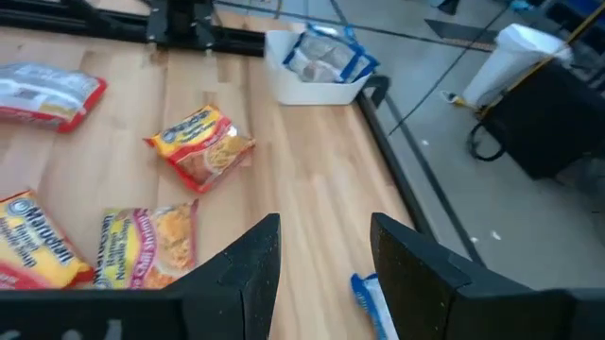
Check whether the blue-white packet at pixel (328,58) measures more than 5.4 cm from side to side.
Yes
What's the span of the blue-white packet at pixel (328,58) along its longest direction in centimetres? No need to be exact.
17 cm
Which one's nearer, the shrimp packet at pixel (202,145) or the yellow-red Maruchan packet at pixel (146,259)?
The yellow-red Maruchan packet
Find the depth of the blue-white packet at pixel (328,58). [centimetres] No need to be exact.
61 cm
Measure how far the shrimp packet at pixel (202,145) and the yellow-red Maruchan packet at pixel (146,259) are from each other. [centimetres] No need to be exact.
18 cm
